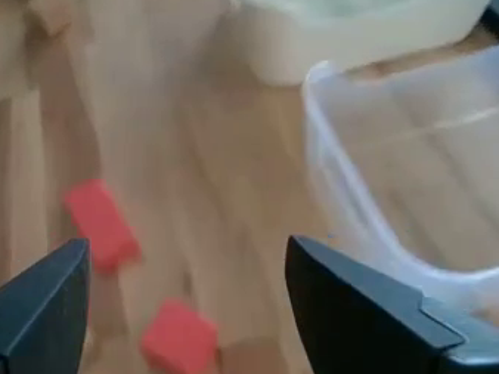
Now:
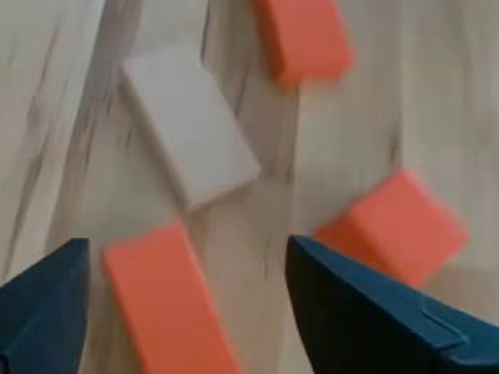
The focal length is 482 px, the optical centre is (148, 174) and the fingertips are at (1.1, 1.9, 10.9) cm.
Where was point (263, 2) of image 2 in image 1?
[76, 225]
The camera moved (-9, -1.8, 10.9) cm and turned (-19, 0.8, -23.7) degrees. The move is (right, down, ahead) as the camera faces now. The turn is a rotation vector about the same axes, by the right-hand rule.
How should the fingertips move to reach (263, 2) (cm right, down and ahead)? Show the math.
Same point in image 1: (76, 225)
Lens distortion: small
Corrected for the turn = (76, 225) rotated by (19, -0.8, 23.7) degrees = (86, 31)
Disparity in x = 86 - 263 = -177 px
Pixels from centre = 86 - 148 = -62 px
Depth = (focal length * move right - pixels from centre * move ahead) / disparity = (482 * (-9) - (-62) * 10.9) / (-177) = (-4338 - (-675.8)) / (-177) = -3662.2 / (-177) = 20.7 cm
Right of the camera = (x - centre x) * depth / focal length = (263 - 148) * 20.7 / 482 = 4.9 cm
Down from the camera = (y - centre y) * depth / focal length = (2 - 174) * 20.7 / 482 = -7.4 cm
From the fingertips = (right, down, depth) - fingertips = (4.9, -7.4, 20.7) - (1.1, 1.9, 10.9) = (3.8, -9.3, 9.8) cm
Is that point where the fingertips would close? no
